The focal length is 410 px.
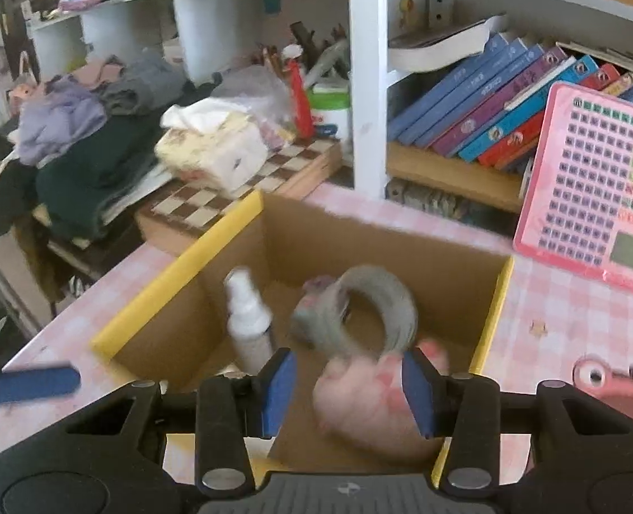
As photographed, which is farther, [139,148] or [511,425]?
[139,148]

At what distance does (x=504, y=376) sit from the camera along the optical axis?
0.348 meters

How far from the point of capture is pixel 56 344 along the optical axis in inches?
16.06

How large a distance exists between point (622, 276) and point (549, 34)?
1.279 feet

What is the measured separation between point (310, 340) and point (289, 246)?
0.097 m

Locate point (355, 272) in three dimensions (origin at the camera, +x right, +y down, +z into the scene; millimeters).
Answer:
(32, 13, 345)

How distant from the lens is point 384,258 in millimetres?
357

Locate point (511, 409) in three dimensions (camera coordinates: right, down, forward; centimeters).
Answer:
(4.2, 3.4, 8.0)

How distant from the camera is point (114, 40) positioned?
0.909 m

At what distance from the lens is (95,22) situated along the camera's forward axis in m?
0.836

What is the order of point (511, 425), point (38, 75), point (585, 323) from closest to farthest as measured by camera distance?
point (511, 425)
point (585, 323)
point (38, 75)

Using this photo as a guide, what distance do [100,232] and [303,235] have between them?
29.9 centimetres

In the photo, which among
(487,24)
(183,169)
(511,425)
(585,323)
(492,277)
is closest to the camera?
(511,425)

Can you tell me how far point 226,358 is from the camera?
0.386m

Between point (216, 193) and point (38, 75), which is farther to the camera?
point (38, 75)

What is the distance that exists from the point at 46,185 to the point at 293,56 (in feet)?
1.411

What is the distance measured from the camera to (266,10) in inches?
32.03

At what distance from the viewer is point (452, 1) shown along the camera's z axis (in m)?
0.593

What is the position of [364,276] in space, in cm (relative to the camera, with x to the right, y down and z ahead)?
(3.9, 1.6, 34.7)

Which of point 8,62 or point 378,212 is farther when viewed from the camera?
point 8,62

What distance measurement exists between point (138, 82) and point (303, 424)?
553 mm

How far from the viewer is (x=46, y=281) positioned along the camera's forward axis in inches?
26.59

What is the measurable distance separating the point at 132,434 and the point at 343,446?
27.3 cm
